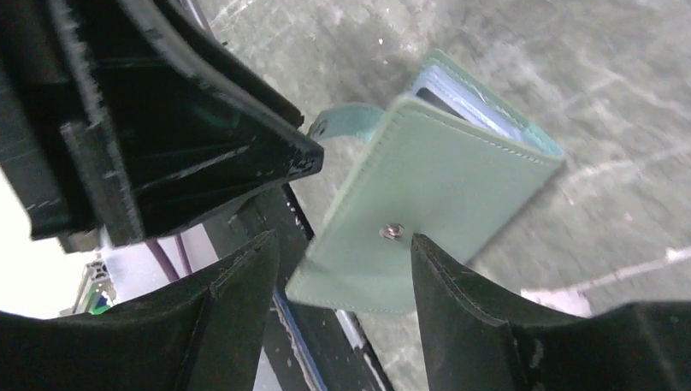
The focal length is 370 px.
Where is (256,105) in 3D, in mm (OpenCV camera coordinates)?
(-31, -32, 132)

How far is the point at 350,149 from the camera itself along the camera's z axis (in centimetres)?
22.4

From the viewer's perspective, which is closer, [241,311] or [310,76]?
[241,311]

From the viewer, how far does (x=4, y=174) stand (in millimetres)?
97

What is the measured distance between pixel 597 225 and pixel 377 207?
89 mm

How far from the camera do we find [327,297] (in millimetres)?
168

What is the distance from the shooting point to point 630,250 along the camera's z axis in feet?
0.450

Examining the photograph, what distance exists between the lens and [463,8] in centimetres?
16.3

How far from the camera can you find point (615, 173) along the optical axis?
13.6cm

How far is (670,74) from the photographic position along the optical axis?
0.395 feet

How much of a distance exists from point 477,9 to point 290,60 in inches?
5.01

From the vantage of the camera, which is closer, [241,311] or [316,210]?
[241,311]

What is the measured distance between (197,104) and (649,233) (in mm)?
166

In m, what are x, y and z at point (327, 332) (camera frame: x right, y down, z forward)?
(-0.013, 0.099, 0.269)

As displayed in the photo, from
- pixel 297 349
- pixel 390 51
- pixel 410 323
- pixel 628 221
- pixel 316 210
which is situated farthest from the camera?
pixel 297 349

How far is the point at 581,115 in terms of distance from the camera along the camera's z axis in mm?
140

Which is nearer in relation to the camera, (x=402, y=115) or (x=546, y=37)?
(x=402, y=115)

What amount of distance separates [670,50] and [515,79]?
0.051 metres

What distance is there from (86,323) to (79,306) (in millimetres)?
835

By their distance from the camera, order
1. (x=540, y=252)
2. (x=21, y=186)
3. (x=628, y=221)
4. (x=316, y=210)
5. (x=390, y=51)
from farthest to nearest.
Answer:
(x=316, y=210), (x=390, y=51), (x=540, y=252), (x=628, y=221), (x=21, y=186)

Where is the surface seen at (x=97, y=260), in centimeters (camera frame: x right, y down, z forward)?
(-42.7, 11.2, 64.8)

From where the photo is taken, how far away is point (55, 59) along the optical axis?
94 millimetres

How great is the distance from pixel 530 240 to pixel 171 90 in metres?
0.153
